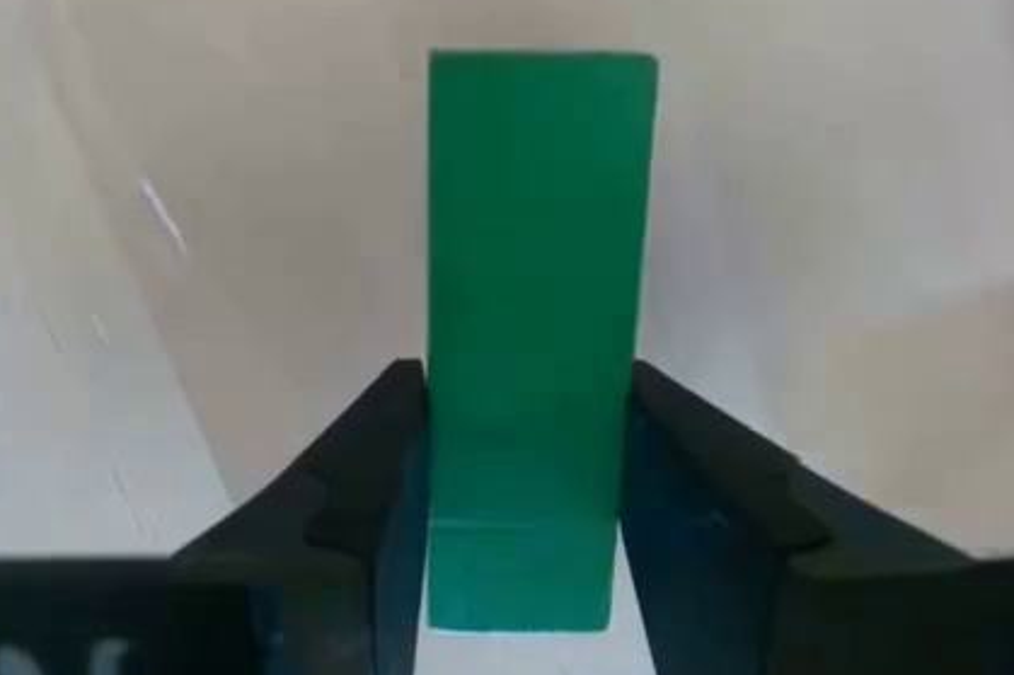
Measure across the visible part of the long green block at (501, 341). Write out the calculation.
True size: about 2.5 cm
Edge pixels: (429, 341), (632, 341)
Size in the image = 632 - 429 = 203 px
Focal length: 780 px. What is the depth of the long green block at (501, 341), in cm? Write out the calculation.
Depth = focal length * true size / size in the image = 780 * 2.5 / 203 = 9.6 cm
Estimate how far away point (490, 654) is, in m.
0.15
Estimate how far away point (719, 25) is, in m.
0.12
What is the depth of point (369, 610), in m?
0.06
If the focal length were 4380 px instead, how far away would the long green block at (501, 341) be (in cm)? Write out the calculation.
Depth = focal length * true size / size in the image = 4380 * 2.5 / 203 = 53.9 cm
